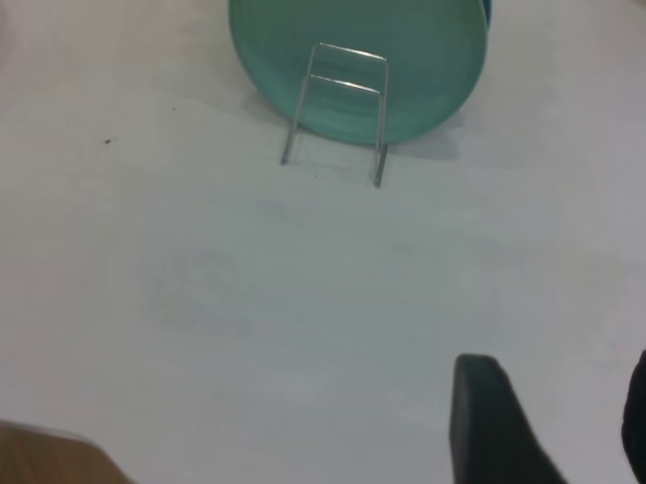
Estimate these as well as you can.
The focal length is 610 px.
Q: how far away is the rack at pixel (382, 117) from the camera in this shot
A rough figure will do. Spell it out.
A: fifty-three centimetres
Q: What is the depth value of the spot at (233, 100)? A rough figure will do. Spell it out.
A: fifty-seven centimetres
Q: Depth estimate for the spot at (534, 322), please. A rough figure will do. Spell it out.
A: forty-eight centimetres
Q: Which lies at a shorter distance from the camera: the spot at (548, 328) or the spot at (643, 156)?
A: the spot at (548, 328)
